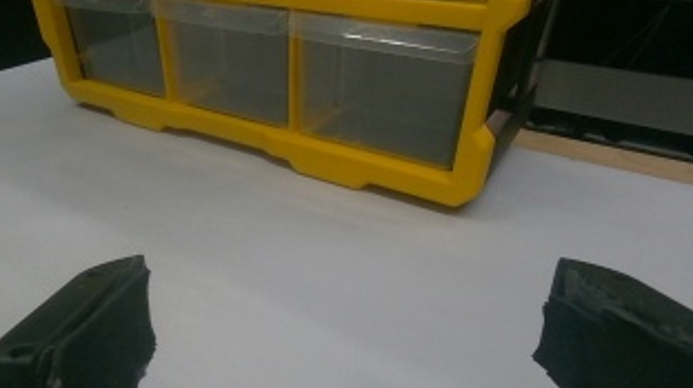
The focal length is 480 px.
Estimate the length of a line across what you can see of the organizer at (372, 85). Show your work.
Actual size ≈ 38.7 cm
Edges: (76, 98), (529, 98)
Size in pixels = 529 - 76 = 453 px
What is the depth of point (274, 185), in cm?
33.6
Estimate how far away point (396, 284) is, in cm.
25.0
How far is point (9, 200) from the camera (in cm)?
31.9
